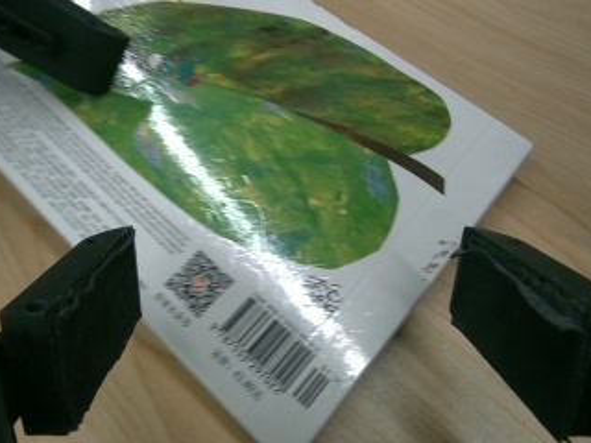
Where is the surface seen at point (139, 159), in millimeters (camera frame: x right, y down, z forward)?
(-53, -21, 132)

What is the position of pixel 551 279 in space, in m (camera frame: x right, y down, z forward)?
(0.042, 0.010, 0.070)

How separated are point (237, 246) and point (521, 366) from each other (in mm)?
77

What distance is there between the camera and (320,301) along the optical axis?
11.5 cm

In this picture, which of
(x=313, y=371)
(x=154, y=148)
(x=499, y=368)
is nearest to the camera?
(x=499, y=368)

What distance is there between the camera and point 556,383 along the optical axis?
6.7cm

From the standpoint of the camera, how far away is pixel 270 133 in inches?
5.51

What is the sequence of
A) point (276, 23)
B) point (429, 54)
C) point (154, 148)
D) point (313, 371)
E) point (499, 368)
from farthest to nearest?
point (429, 54), point (276, 23), point (154, 148), point (313, 371), point (499, 368)

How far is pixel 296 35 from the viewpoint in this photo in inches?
6.25

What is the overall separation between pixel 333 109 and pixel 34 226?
0.12 m

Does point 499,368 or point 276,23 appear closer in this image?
point 499,368

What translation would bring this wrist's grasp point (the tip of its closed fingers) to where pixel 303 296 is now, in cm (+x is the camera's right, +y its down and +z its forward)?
(0.3, 1.5, 0.2)

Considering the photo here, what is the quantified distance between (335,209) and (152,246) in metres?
0.06

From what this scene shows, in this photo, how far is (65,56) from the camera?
0.12m

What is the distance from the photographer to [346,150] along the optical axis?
138 millimetres

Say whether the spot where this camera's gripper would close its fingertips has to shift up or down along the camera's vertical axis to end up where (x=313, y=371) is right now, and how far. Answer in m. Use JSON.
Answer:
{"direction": "down", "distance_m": 0.033}

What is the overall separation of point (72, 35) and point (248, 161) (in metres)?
0.07

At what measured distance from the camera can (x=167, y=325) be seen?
111 millimetres

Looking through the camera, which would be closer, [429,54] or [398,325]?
[398,325]

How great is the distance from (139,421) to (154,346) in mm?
22

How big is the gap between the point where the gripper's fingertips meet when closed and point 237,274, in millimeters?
19

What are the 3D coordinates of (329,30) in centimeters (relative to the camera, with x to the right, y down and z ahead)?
(1.3, -7.7, 16.2)

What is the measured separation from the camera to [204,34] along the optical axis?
0.15m

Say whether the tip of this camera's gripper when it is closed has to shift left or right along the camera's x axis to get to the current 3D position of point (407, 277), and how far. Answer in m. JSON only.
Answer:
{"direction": "right", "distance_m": 0.033}

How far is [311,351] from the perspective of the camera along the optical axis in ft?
0.35

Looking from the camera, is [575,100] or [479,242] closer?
[479,242]
